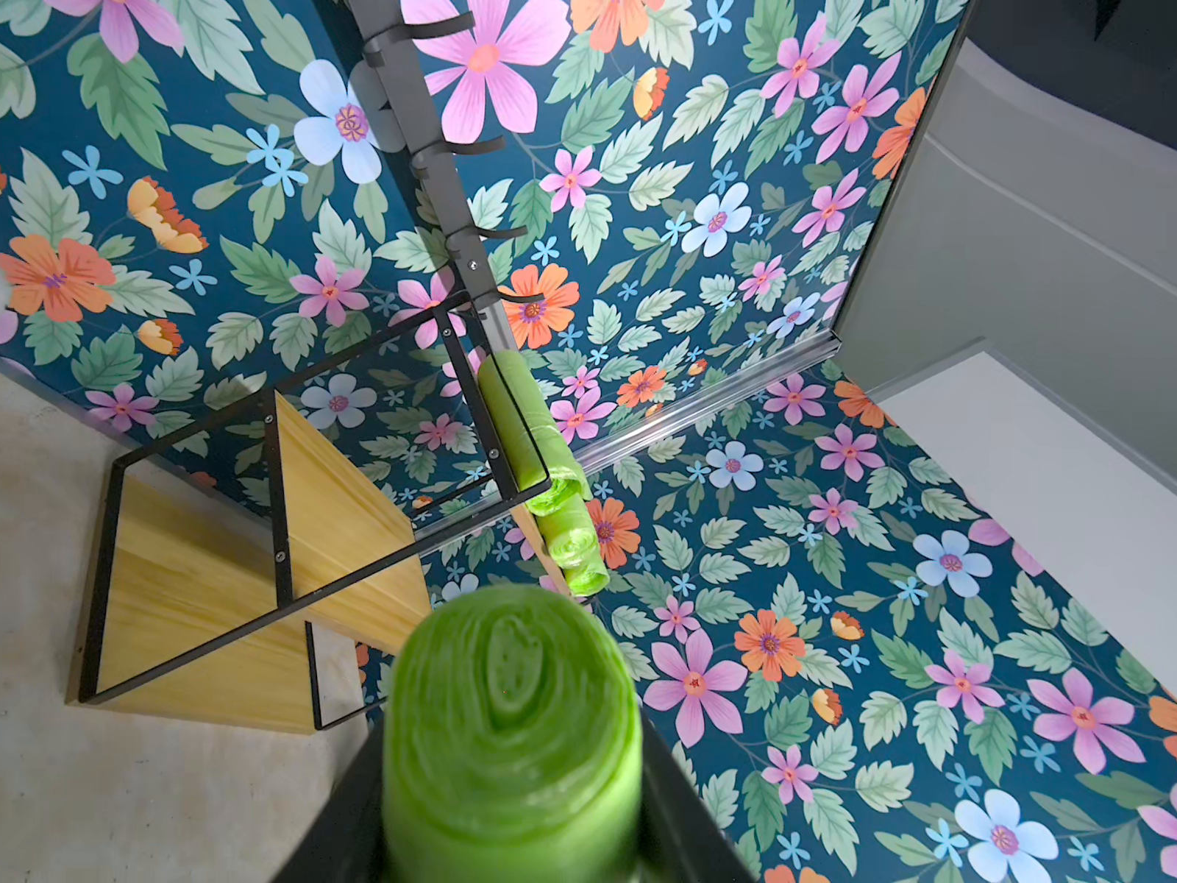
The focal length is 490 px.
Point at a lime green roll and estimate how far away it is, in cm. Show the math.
Position in the image: (511, 752)
Endpoints: (384, 734), (641, 734)
Size in the image = 641 - 384 = 257 px
True size ≈ 3.7 cm
Depth = focal length * true size / size in the image = 490 * 3.7 / 257 = 7.1 cm
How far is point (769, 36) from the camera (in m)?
0.45
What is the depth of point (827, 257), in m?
0.71
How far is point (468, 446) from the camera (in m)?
0.78
